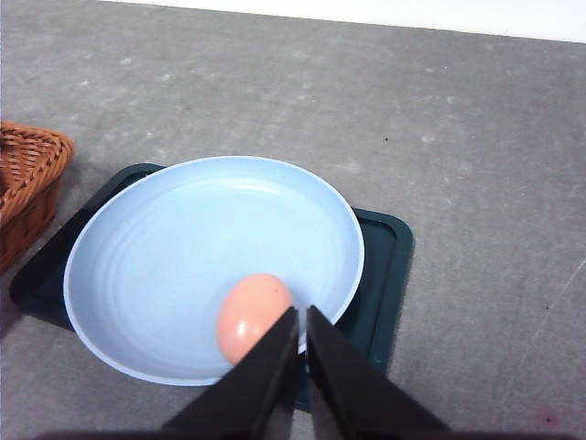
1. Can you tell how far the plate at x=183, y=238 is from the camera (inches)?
Around 12.8 in
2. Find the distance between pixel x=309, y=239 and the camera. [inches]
Around 12.5 in
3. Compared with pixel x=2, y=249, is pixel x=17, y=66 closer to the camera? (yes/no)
No
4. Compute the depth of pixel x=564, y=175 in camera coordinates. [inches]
Around 14.8 in
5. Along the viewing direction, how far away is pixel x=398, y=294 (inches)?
Around 11.2 in
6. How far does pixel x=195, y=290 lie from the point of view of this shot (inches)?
Around 11.5 in
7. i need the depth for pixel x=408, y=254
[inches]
Around 12.2 in
